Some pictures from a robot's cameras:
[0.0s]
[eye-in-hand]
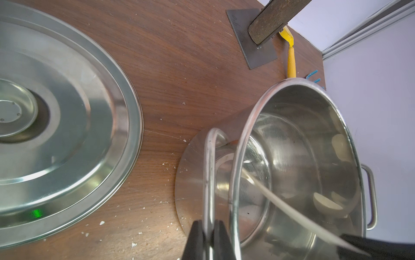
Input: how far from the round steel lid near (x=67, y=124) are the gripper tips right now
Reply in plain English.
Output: Looks like 21.7 cm.
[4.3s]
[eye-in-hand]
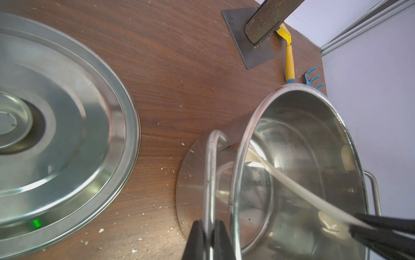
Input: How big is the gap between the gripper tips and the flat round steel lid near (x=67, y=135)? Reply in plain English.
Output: 21.1 cm in a straight line.
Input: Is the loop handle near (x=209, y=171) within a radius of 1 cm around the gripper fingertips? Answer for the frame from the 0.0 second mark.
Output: Nope
